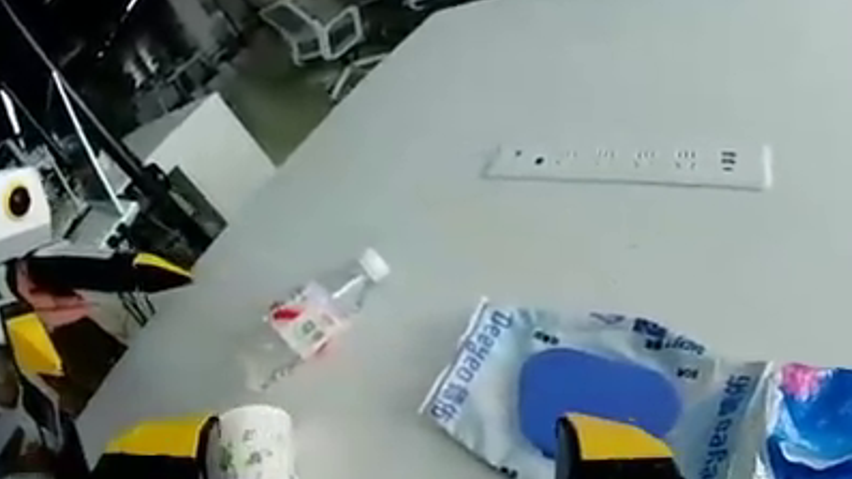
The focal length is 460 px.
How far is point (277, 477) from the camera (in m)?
0.284
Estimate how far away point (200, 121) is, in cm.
201.3
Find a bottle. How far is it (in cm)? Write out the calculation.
Location: (299, 327)
Edge pixels: (292, 290), (329, 343)
Apparent span = √((329 - 292)² + (343 - 290)²) = 65 px
Physical span ≈ 5.8 cm
Depth = focal length × physical span / apparent span = 460 × 5.8 / 65 = 41.0 cm
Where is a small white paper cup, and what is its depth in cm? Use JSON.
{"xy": [256, 452], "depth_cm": 29.5}
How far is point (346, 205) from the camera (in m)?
0.594
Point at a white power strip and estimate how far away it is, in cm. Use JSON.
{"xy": [732, 166], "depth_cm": 30.5}
